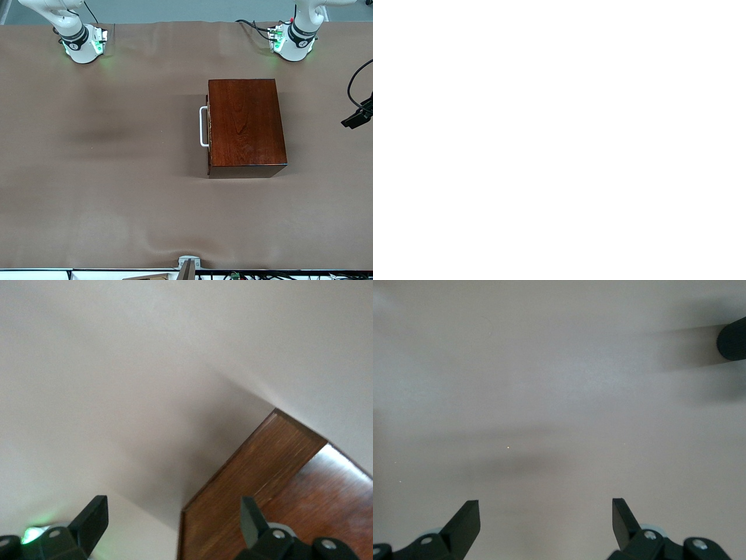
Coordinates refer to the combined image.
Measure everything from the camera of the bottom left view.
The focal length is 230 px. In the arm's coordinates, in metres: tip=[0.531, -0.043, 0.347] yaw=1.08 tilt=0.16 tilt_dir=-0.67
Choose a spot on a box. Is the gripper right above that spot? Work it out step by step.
Box: at (280, 478)
Where the gripper would land: (188, 412)
Offset right in the image ≈ 0.141 m
Offset up in the image ≈ -0.064 m
Image right, in the arm's axes = (cos(yaw), sin(yaw)) = (cos(1.08), sin(1.08)) = (0.471, 0.882)
Image up, in the arm's axes = (-sin(yaw), cos(yaw)) = (-0.882, 0.471)
Move = offset right × image right + offset up × image up = 0.141 × (0.471, 0.882) + (-0.064) × (-0.882, 0.471) = (0.123, 0.094) m
Target = tip + move = (0.531, -0.043) + (0.123, 0.094) = (0.654, 0.051) m
Distance to move = √(0.123² + 0.094²) = 0.155 m
Lined up (within 0.02 m)? 0.155 ≥ 0.02, so no
